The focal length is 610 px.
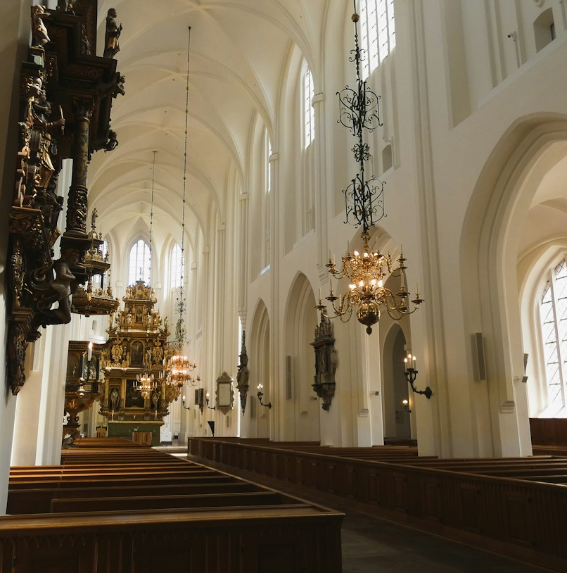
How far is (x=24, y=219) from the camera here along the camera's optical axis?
3.05 m

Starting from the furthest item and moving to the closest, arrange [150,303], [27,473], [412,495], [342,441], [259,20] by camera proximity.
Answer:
[150,303] → [259,20] → [342,441] → [412,495] → [27,473]

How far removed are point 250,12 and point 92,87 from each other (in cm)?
1432

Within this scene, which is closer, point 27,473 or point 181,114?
point 27,473

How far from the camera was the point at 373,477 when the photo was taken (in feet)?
28.6

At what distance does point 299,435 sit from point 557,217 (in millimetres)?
9289

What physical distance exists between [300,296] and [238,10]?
8373mm

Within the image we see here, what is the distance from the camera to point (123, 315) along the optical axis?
1104 inches

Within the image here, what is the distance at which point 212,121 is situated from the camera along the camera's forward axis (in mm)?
23127

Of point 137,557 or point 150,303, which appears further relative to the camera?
point 150,303

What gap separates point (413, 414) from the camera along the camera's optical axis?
20.1m

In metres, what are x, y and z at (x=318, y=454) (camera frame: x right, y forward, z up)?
(0.60, 10.44, -2.90)

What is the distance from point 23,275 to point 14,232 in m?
0.35

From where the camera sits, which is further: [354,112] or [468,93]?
[354,112]

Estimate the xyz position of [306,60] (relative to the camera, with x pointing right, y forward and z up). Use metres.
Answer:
(0.61, 16.41, 6.08)

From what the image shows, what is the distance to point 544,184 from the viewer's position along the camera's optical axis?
44.8ft

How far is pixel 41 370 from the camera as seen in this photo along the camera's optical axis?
24.6 ft

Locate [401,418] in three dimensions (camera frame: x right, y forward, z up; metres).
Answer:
(4.35, 22.54, -4.88)

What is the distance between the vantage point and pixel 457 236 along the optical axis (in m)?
10.2

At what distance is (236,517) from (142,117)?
71.9 ft

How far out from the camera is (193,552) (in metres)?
3.62

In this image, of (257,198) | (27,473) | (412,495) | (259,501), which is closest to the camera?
(259,501)

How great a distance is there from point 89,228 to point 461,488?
75.7 ft
